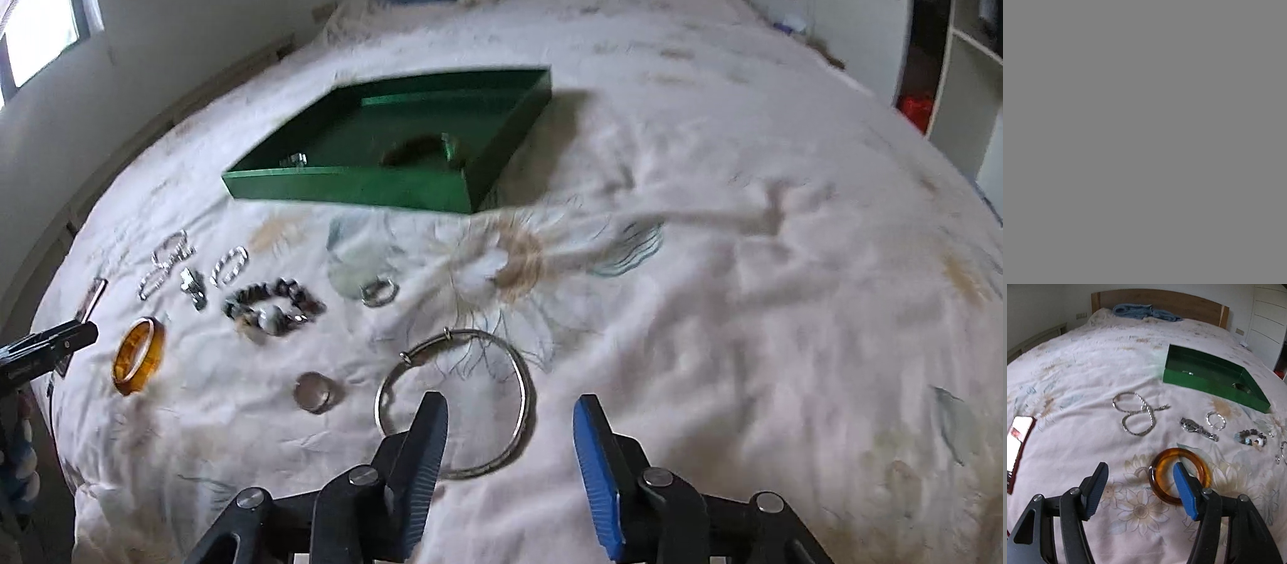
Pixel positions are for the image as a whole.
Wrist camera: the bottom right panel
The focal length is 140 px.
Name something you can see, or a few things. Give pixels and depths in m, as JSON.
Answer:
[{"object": "green tray", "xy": [1215, 384], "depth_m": 0.254}]

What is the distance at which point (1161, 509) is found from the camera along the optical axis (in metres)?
0.13

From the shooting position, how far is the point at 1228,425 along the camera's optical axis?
214 mm

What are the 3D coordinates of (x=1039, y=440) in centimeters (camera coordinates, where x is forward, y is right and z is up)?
(17.2, -17.9, -2.7)

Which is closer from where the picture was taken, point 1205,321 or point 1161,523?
point 1161,523

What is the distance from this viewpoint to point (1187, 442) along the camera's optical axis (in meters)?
0.19

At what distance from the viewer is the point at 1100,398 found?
236 millimetres

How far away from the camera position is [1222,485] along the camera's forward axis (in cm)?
14.5

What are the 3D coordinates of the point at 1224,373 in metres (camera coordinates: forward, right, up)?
(0.373, 0.261, 0.172)

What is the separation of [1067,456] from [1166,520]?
0.15m

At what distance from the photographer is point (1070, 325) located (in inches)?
53.84

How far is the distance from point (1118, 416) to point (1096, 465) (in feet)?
0.28

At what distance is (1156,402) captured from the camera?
0.785 feet

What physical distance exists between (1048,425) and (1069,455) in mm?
83

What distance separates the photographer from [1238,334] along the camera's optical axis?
140.5 centimetres

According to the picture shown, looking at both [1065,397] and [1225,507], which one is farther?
[1065,397]

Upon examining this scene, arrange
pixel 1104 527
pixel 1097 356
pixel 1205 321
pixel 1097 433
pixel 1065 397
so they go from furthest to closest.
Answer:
pixel 1205 321 > pixel 1097 356 > pixel 1065 397 > pixel 1097 433 > pixel 1104 527

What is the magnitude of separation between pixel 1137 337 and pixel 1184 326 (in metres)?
0.86
